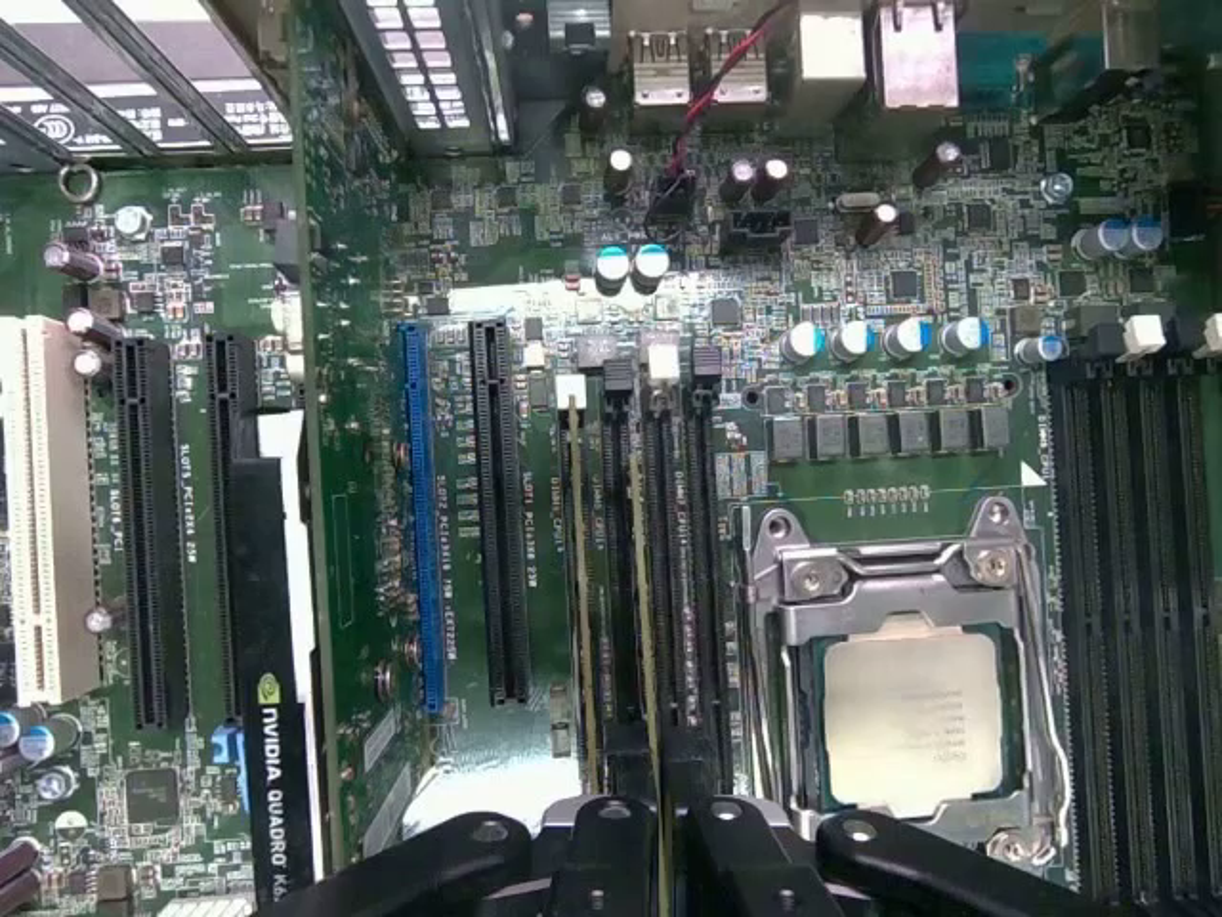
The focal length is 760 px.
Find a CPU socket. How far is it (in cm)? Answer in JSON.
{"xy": [907, 700], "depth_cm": 18.1}
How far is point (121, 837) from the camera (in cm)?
17.8
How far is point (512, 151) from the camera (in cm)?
18.6
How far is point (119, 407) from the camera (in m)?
0.17
